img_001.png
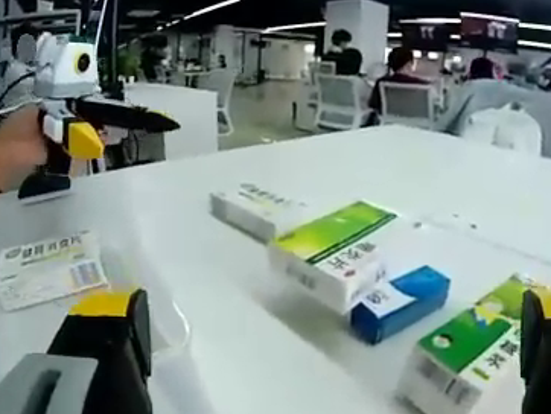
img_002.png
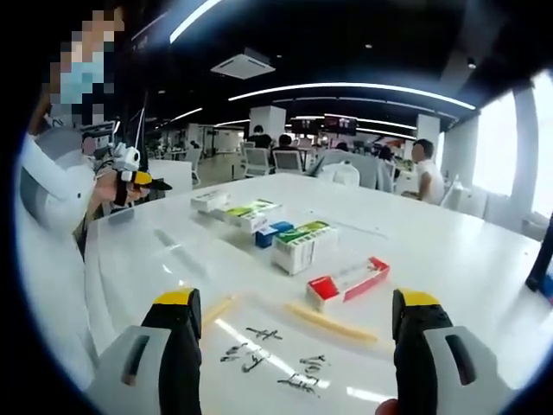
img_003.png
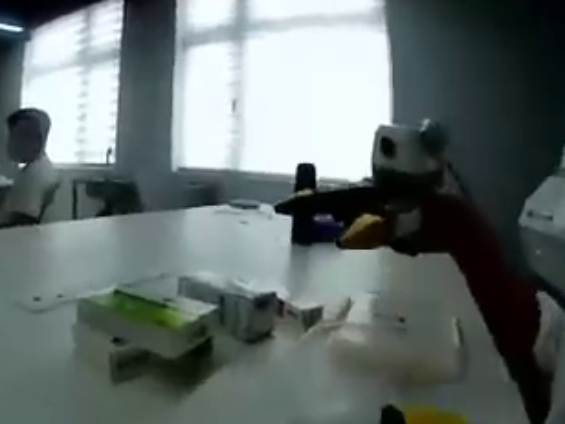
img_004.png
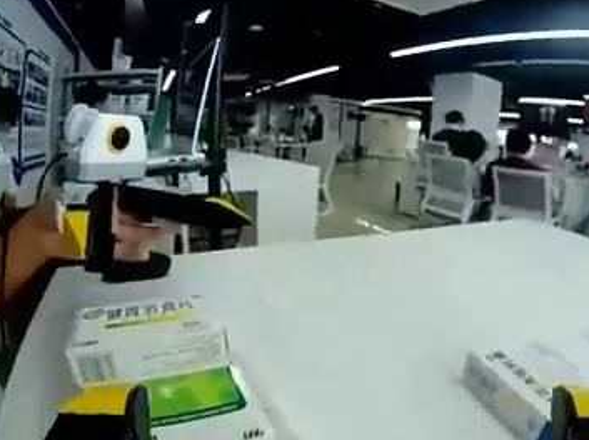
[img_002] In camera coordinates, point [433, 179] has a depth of 1225 mm.
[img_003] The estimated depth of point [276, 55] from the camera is 2779 mm.
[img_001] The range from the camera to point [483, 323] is 153 mm.
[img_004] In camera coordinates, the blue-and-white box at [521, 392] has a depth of 189 mm.
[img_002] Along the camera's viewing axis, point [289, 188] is 857 mm out.
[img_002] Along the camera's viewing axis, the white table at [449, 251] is 356 mm out.
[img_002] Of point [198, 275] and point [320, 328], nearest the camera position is point [320, 328].
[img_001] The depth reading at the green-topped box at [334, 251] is 228 mm.
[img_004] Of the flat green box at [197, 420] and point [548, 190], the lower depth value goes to the flat green box at [197, 420].
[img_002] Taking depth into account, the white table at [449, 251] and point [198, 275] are 587 mm apart.
